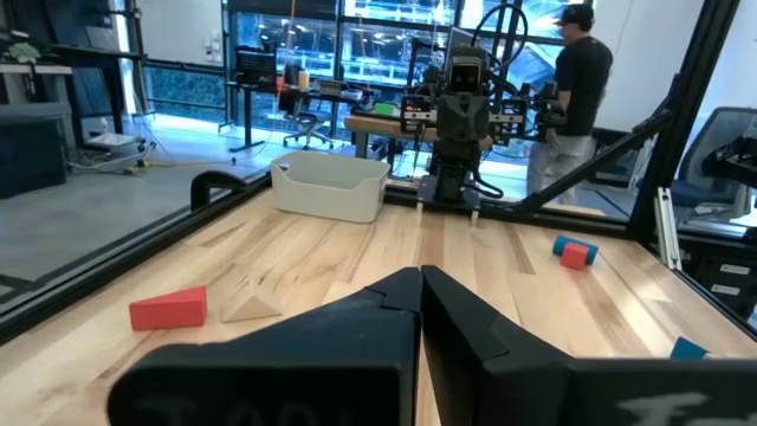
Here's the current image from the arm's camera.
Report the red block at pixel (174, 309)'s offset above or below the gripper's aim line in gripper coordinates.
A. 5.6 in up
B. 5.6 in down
B
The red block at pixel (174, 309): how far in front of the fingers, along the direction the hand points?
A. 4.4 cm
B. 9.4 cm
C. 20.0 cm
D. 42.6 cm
C
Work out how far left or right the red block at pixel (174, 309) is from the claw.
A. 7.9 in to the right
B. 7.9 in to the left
B
